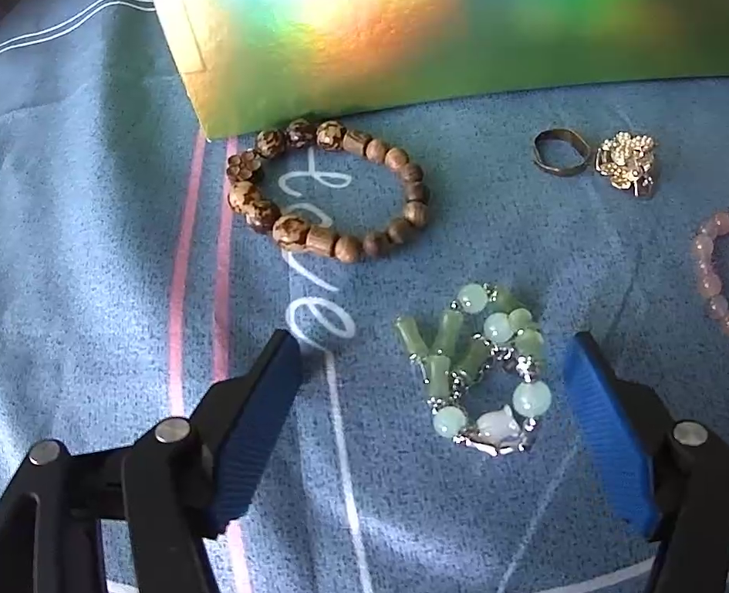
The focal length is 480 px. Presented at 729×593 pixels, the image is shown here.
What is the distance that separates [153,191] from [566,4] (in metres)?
0.17

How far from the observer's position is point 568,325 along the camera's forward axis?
0.13 m

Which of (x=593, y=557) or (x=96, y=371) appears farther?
(x=96, y=371)

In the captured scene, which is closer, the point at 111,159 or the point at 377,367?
the point at 377,367

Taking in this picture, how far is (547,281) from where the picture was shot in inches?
5.23

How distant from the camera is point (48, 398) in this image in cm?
13.0

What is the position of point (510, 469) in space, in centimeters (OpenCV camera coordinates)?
(3.5, 4.5, 11.1)

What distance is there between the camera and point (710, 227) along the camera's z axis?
0.425 feet

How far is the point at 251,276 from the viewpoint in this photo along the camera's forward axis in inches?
5.68

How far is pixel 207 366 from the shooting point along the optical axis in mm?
131

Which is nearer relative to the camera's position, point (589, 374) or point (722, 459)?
point (722, 459)

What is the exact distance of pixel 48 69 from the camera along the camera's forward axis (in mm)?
226

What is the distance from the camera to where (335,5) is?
0.412ft

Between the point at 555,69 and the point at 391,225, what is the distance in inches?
3.69

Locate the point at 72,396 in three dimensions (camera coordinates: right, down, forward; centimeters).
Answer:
(-9.4, 3.6, 13.0)

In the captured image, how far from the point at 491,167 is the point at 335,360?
0.274ft

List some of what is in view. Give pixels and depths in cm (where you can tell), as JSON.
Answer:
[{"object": "brown wooden bead bracelet", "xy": [325, 197]}, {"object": "ring", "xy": [555, 151]}, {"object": "pale green bead bracelet", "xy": [483, 377]}, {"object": "green box", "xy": [475, 28], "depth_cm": 13.8}, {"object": "gold charm", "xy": [631, 162], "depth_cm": 13.5}]

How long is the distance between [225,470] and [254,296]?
0.235ft
